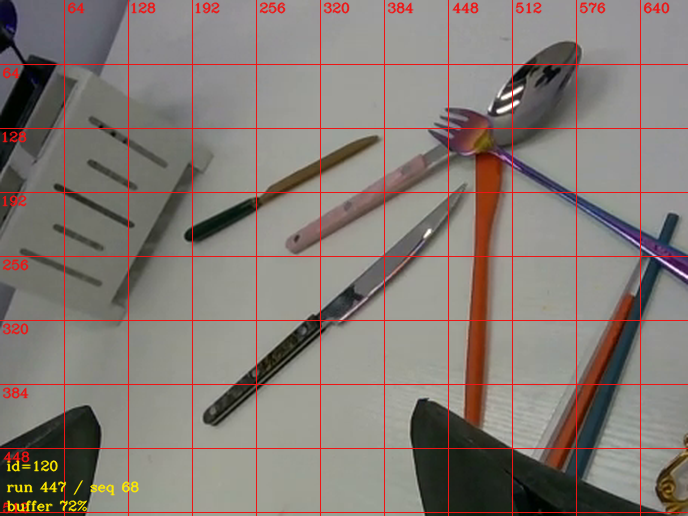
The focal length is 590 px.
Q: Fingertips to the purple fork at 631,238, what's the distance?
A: 0.209 m
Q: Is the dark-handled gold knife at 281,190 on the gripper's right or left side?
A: right
